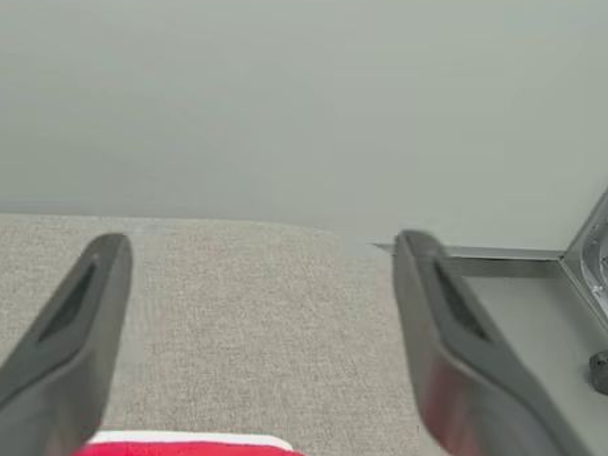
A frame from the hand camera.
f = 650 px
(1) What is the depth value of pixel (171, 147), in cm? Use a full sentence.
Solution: From the lens, pixel (171, 147) is about 68.8 cm away.
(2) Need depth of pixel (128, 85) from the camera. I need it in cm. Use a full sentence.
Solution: Relative to the camera, pixel (128, 85) sits at a depth of 62.5 cm.
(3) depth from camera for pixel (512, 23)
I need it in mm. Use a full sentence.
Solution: From the lens, pixel (512, 23) is about 677 mm away.
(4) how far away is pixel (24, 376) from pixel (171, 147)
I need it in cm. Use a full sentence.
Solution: In the real scene, pixel (171, 147) and pixel (24, 376) are separated by 63.1 cm, point to point.
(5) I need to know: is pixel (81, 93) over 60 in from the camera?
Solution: No.
